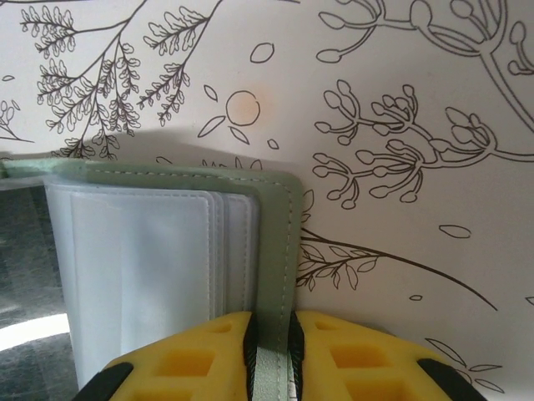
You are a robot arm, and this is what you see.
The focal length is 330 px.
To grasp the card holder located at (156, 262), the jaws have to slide left.
